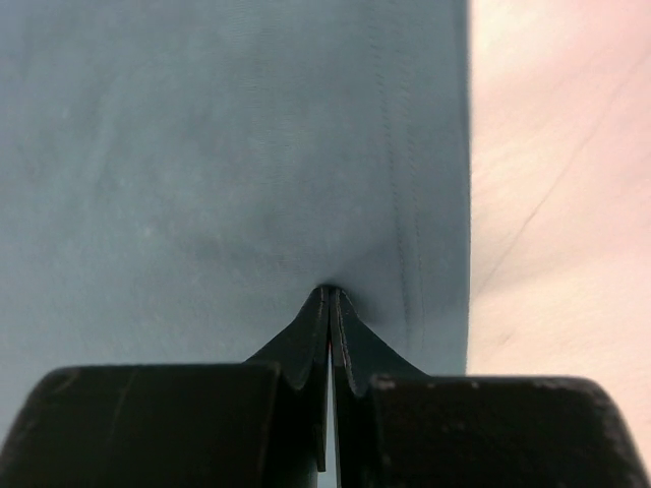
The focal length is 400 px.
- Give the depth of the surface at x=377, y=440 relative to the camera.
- 0.032 m
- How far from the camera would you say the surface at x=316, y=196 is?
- 0.136 m
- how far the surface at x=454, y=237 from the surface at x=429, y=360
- 0.053 m
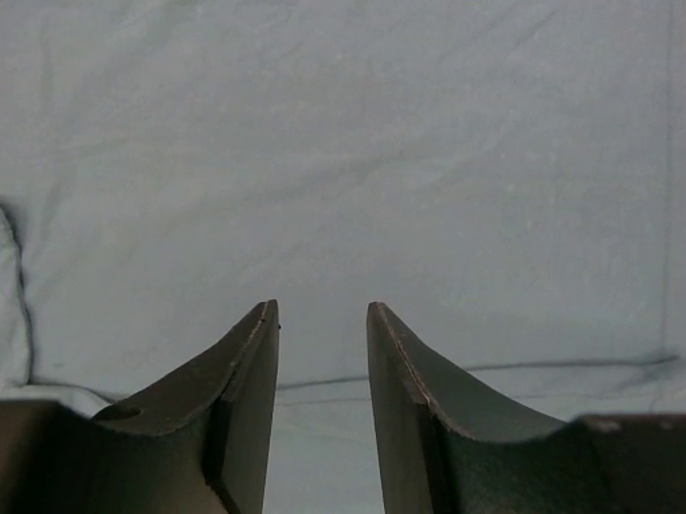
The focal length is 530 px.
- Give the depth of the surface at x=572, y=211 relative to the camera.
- 0.308 m
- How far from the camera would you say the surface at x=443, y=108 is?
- 0.312 m
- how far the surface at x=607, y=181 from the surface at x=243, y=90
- 0.221 m
